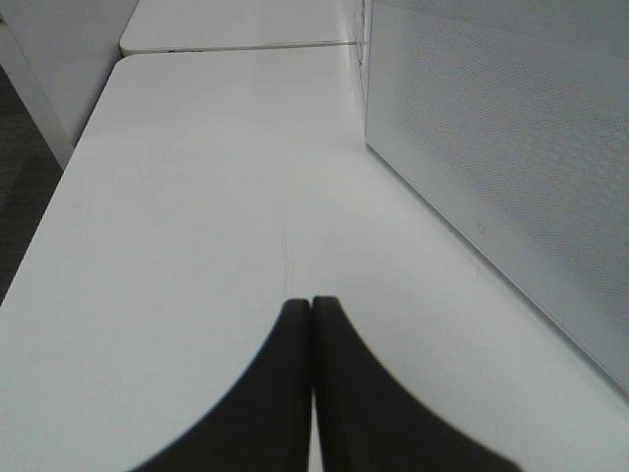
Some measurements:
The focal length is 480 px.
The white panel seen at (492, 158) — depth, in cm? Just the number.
36
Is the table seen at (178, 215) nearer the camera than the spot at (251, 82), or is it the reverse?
table seen at (178, 215)
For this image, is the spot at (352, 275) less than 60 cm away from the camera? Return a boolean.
true
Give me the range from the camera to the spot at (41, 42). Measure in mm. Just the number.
526
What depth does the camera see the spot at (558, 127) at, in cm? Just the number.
30
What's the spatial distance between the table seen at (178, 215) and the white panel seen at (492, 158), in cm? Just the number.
30
